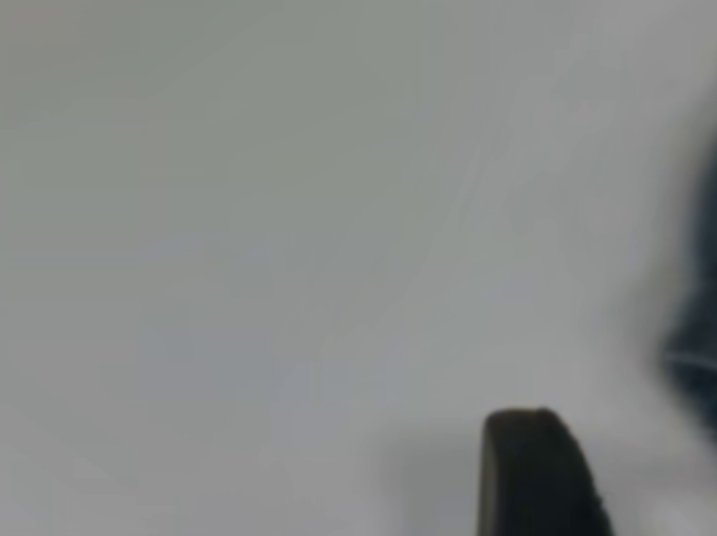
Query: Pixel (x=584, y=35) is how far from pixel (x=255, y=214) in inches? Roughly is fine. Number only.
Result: 6
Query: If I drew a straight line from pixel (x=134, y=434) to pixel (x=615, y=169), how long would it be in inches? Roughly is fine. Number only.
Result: 9
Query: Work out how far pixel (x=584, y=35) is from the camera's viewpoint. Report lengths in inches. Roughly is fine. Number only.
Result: 20
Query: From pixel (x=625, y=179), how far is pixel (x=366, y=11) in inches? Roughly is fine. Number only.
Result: 5
